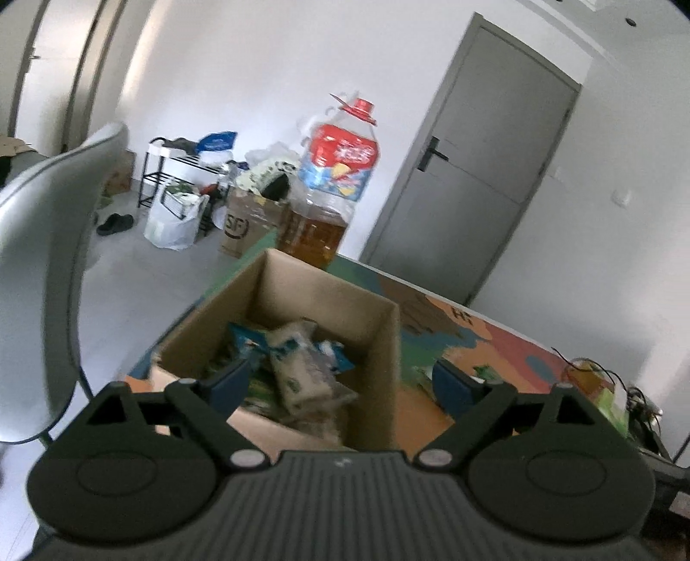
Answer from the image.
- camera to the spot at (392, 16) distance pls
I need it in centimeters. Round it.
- Measured from the camera, the spot at (392, 16) is 138 centimetres away.
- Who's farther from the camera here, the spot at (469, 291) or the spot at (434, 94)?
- Depth comparison of the spot at (469, 291) and the spot at (434, 94): the farther is the spot at (469, 291).
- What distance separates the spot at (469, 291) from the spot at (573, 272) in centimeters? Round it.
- A straight line from the spot at (469, 291) to the spot at (573, 272) would be 94 centimetres long.
